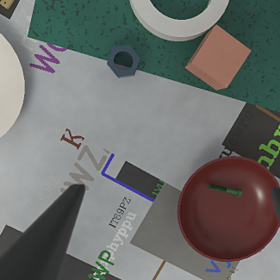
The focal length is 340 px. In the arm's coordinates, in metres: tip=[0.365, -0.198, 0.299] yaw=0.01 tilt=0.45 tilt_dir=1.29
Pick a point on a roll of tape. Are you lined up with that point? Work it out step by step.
Roll of tape: at (173, 27)
Where the gripper would land: (146, 134)
Offset right in the image ≈ 0.029 m
Offset up in the image ≈ 0.118 m
Image right, in the arm's axes = (cos(yaw), sin(yaw)) = (cos(0.01), sin(0.01)) = (1.000, 0.010)
Image up, in the arm's axes = (-sin(yaw), cos(yaw)) = (-0.010, 1.000)
Move = offset right · image right + offset up · image up = 0.029 · (1.000, 0.010) + 0.118 · (-0.010, 1.000) = (0.028, 0.118) m
New position = tip + move = (0.365, -0.198) + (0.028, 0.118) = (0.393, -0.080) m
Length of the move = √(0.028² + 0.118²) = 0.121 m
Lined up (within 0.02 m)? 0.121 ≥ 0.02, so no
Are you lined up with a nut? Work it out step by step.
Nut: at (120, 51)
Where the gripper would land: (146, 134)
Offset right in the image ≈ -0.028 m
Offset up in the image ≈ 0.092 m
Image right, in the arm's axes = (cos(yaw), sin(yaw)) = (cos(0.01), sin(0.01)) = (1.000, 0.010)
Image up, in the arm's axes = (-sin(yaw), cos(yaw)) = (-0.010, 1.000)
Move = offset right · image right + offset up · image up = -0.028 · (1.000, 0.010) + 0.092 · (-0.010, 1.000) = (-0.029, 0.092) m
New position = tip + move = (0.365, -0.198) + (-0.029, 0.092) = (0.336, -0.106) m
Length of the move = √((-0.029)² + 0.092²) = 0.096 m
Lined up (within 0.02 m)? 0.096 ≥ 0.02, so no
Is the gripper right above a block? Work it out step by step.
Block: at (218, 58)
Where the gripper would land: (146, 134)
Offset right in the image ≈ 0.074 m
Offset up in the image ≈ 0.082 m
Image right, in the arm's axes = (cos(yaw), sin(yaw)) = (cos(0.01), sin(0.01)) = (1.000, 0.010)
Image up, in the arm's axes = (-sin(yaw), cos(yaw)) = (-0.010, 1.000)
Move = offset right · image right + offset up · image up = 0.074 · (1.000, 0.010) + 0.082 · (-0.010, 1.000) = (0.073, 0.083) m
New position = tip + move = (0.365, -0.198) + (0.073, 0.083) = (0.438, -0.115) m
Length of the move = √(0.073² + 0.083²) = 0.111 m
Lined up (within 0.02 m)? 0.111 ≥ 0.02, so no
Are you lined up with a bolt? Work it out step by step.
Bolt: at (226, 190)
Where the gripper would land: (146, 134)
Offset right in the image ≈ 0.098 m
Offset up in the image ≈ -0.066 m
Image right, in the arm's axes = (cos(yaw), sin(yaw)) = (cos(0.01), sin(0.01)) = (1.000, 0.010)
Image up, in the arm's axes = (-sin(yaw), cos(yaw)) = (-0.010, 1.000)
Move = offset right · image right + offset up · image up = 0.098 · (1.000, 0.010) + (-0.066) · (-0.010, 1.000) = (0.099, -0.065) m
New position = tip + move = (0.365, -0.198) + (0.099, -0.065) = (0.464, -0.263) m
Length of the move = √(0.099² + (-0.065)²) = 0.118 m
Lined up (within 0.02 m)? 0.118 ≥ 0.02, so no
